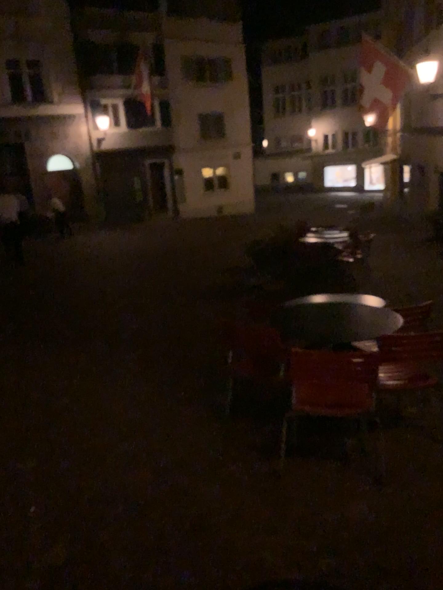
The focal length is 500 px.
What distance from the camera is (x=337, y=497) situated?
251cm

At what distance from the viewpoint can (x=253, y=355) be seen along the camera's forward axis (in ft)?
10.2

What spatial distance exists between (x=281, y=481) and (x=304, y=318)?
0.97m

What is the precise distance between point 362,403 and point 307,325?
59 centimetres

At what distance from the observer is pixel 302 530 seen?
2281 mm

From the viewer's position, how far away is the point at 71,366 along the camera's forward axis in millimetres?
4496

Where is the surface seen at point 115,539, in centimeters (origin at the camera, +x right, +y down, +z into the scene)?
(-48, 114, 227)

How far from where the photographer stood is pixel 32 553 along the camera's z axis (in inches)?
86.8

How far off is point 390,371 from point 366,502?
78 cm

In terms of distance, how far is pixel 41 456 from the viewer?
9.86 feet

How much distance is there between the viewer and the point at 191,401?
375cm

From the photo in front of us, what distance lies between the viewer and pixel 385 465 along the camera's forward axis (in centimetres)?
278

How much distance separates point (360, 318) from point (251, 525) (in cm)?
132

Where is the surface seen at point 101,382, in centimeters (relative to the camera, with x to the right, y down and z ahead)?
(-98, 78, 412)

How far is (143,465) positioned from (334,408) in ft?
3.75

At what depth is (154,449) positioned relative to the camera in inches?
120

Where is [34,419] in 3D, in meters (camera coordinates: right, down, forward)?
(-1.30, 0.92, 3.49)

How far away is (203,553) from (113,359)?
106 inches
